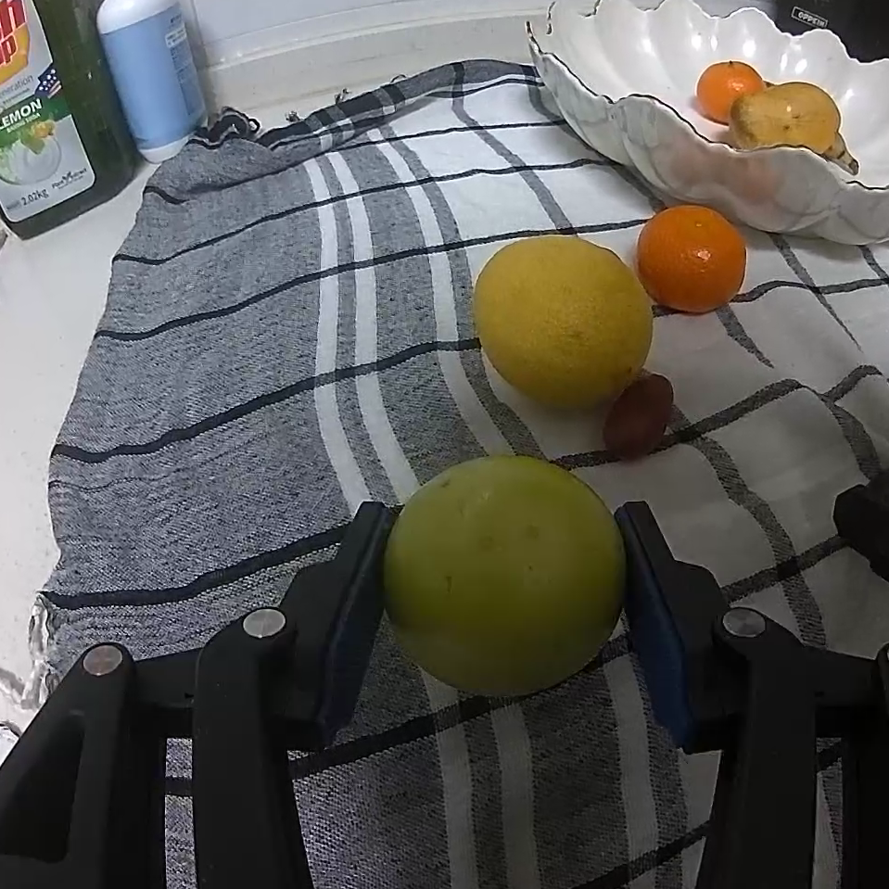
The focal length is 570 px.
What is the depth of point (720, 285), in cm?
21.0
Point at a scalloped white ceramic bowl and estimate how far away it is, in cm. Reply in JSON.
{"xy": [630, 112], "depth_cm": 21.8}
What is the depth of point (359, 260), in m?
0.251
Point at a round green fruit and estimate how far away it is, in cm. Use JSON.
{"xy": [502, 576], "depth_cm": 8.6}
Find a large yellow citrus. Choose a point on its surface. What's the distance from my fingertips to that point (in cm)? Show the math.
Where the fingertips would meet: at (501, 519), depth ≈ 13.1 cm
Large yellow citrus: at (563, 321), depth ≈ 16.2 cm
Ahead = object depth - fingertip depth = 16.2 - 13.1 = 3.1 cm
Right of the fingertips ≈ 1.8 cm
Down from the fingertips ≈ -4.9 cm
Distance = √(ahead² + right² + down²) = √(3.1² + 1.8² + (-4.9)²) = 6.1 cm
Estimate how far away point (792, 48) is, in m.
0.353
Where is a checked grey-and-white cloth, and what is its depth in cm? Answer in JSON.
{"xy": [213, 335], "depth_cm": 22.0}
